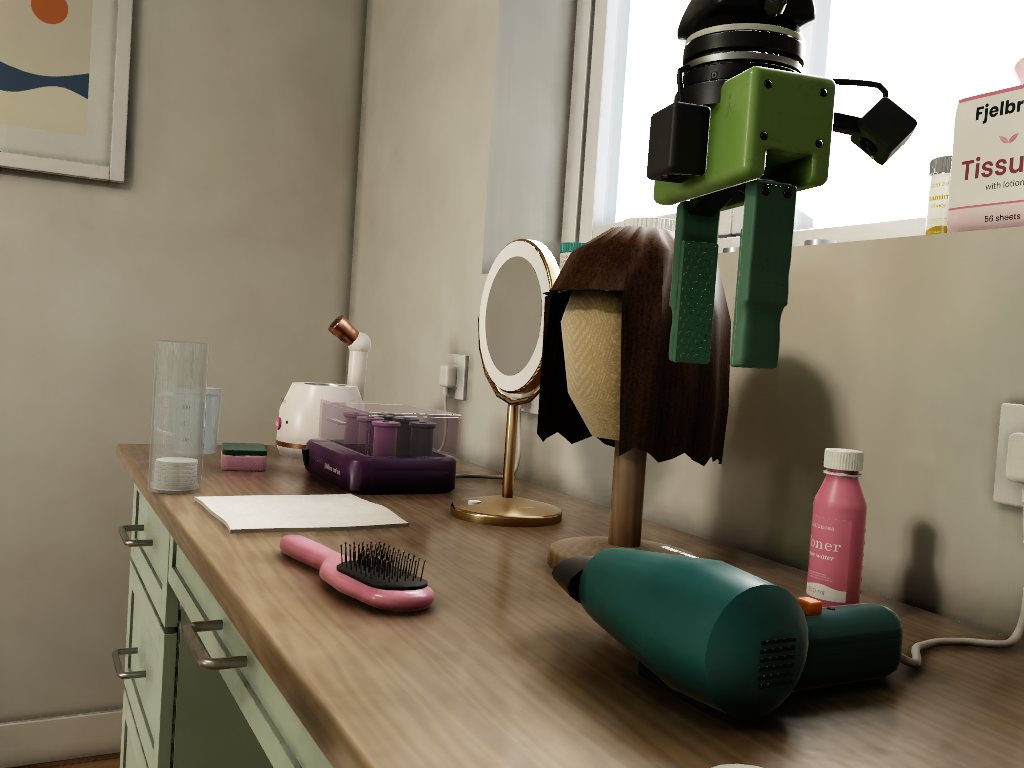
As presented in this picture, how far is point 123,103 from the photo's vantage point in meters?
2.050

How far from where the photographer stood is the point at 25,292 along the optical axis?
6.586 ft

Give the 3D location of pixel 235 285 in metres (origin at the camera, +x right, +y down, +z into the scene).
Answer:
(-0.657, -0.234, 2.213)

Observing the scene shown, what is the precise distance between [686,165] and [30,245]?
6.257ft

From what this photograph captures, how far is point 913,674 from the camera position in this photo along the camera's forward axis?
656 mm

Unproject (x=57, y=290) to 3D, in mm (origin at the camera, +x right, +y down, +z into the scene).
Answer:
(-993, -204, 2036)

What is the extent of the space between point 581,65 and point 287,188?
870 mm

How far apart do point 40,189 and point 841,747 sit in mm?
2010

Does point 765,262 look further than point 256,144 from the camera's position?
No

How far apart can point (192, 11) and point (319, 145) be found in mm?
402

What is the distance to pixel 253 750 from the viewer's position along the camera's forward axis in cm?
131.1

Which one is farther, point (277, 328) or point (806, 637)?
point (277, 328)

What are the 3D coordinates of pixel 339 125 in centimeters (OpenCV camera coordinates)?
(-42.7, -64.0, 230.5)

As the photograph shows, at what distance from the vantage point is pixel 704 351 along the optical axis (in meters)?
0.540

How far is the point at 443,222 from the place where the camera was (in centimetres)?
184.4

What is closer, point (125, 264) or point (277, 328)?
point (125, 264)

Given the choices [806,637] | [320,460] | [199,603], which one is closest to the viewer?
[806,637]

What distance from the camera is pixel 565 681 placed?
1.958ft

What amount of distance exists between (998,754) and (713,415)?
38.0 cm

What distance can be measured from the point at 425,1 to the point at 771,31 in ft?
5.368

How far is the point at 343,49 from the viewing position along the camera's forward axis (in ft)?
7.536

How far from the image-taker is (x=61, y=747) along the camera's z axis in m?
2.086

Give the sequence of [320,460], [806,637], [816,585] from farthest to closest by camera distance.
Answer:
[320,460], [816,585], [806,637]
